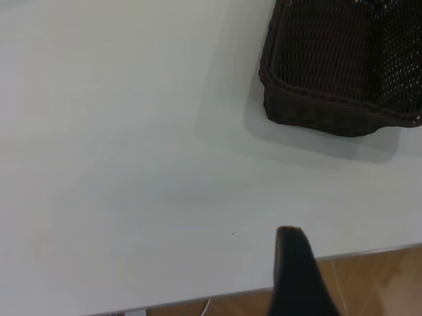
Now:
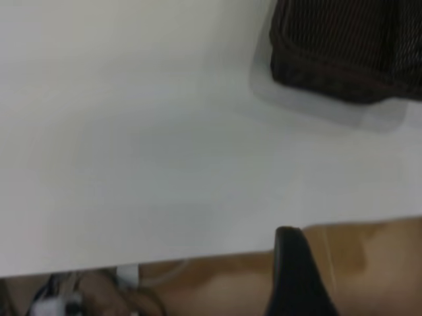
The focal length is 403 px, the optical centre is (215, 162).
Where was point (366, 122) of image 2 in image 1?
[361, 153]
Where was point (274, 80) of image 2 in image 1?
[268, 119]
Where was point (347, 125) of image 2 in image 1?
[344, 157]
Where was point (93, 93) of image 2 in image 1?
[94, 142]
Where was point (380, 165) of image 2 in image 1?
[380, 194]
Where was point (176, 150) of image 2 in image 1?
[177, 191]
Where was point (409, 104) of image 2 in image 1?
[401, 133]
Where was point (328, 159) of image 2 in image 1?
[328, 191]
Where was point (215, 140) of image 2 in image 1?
[215, 179]
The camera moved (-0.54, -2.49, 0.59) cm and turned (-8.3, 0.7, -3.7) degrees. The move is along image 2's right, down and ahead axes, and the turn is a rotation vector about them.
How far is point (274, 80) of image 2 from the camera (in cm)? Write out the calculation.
In image 1: (268, 119)
Lens distortion: small
With the camera's turn undone = (268, 119) rotated by (8.3, -0.7, 3.7) degrees = (269, 62)
Disparity in y = 62 − 80 = -18 px
Pixels from centre = 62 − 162 = -100 px
Depth = (focal length × move down − pixels from centre × move ahead) / disparity = (403 × (-2.49) − (-100) × 0.59) / (-18) = (-1003.47 − (-59)) / (-18) = -944.47 / (-18) = 52.5 cm
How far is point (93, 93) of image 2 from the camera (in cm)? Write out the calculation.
In image 1: (94, 142)
Lens distortion: small
With the camera's turn undone = (94, 142) rotated by (8.3, -0.7, 3.7) degrees = (90, 74)
Disparity in y = 74 − 93 = -19 px
Pixels from centre = 74 − 162 = -88 px
Depth = (focal length × move down − pixels from centre × move ahead) / disparity = (403 × (-2.49) − (-88) × 0.59) / (-19) = (-1003.47 − (-51.92)) / (-19) = -951.55 / (-19) = 50.1 cm
